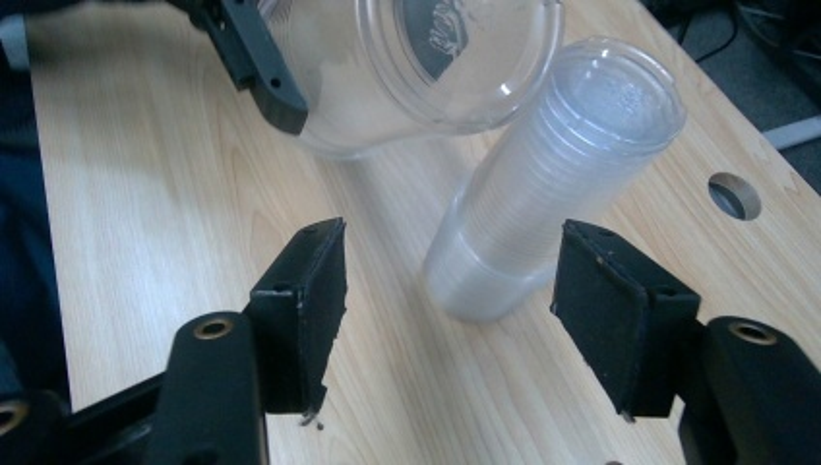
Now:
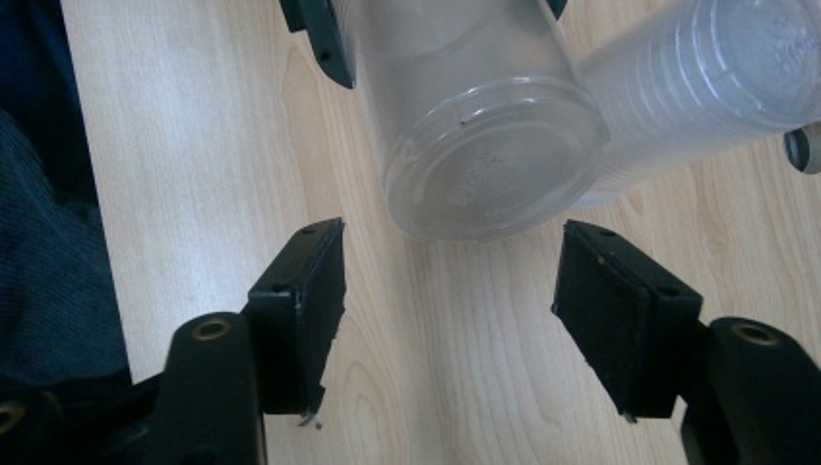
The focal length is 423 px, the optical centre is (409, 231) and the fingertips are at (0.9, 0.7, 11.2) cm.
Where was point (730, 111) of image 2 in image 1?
[601, 148]
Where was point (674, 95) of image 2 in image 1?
[561, 153]
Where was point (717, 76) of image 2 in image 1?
[576, 124]
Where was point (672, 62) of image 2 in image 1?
[545, 127]
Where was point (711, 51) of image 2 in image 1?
[564, 108]
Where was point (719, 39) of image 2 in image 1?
[566, 100]
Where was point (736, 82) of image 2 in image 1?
[592, 125]
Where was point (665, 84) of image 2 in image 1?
[550, 147]
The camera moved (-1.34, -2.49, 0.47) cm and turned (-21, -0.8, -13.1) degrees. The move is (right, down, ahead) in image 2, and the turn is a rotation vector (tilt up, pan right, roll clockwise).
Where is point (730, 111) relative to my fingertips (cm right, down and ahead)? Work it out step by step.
Match in image 1: (601, 148)
Lens distortion: small
With the camera's turn undone = (601, 148) rotated by (21, 0.8, 13.1) degrees = (670, 23)
Disparity in y = 23 - 111 = -88 px
Pixels from centre = 23 - 231 = -208 px
Depth = (focal length * move down - pixels from centre * move ahead) / disparity = (423 * (-2.49) - (-208) * 0.47) / (-88) = (-1053.27 - (-97.76)) / (-88) = -955.51 / (-88) = 10.9 cm
Right of the camera = (x - centre x) * depth / focal length = (730 - 409) * 10.9 / 423 = 8.3 cm
Down from the camera = (y - centre y) * depth / focal length = (111 - 231) * 10.9 / 423 = -3.1 cm
From the fingertips = (right, down, depth) - fingertips = (8.3, -3.1, 10.9) - (0.9, 0.7, 11.2) = (7.4, -3.8, -0.3) cm
Would closing now pinch that exact spot? no
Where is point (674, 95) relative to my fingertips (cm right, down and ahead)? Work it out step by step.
Match in image 1: (561, 153)
Lens distortion: small
With the camera's turn undone = (561, 153) rotated by (21, 0.8, 13.1) degrees = (624, 19)
Disparity in y = 19 - 95 = -76 px
Pixels from centre = 19 - 231 = -212 px
Depth = (focal length * move down - pixels from centre * move ahead) / disparity = (423 * (-2.49) - (-212) * 0.47) / (-76) = (-1053.27 - (-99.64)) / (-76) = -953.63 / (-76) = 12.5 cm
Right of the camera = (x - centre x) * depth / focal length = (674 - 409) * 12.5 / 423 = 7.8 cm
Down from the camera = (y - centre y) * depth / focal length = (95 - 231) * 12.5 / 423 = -4.0 cm
From the fingertips = (right, down, depth) - fingertips = (7.8, -4.0, 12.5) - (0.9, 0.7, 11.2) = (6.9, -4.7, 1.3) cm
Would closing now pinch that exact spot? no
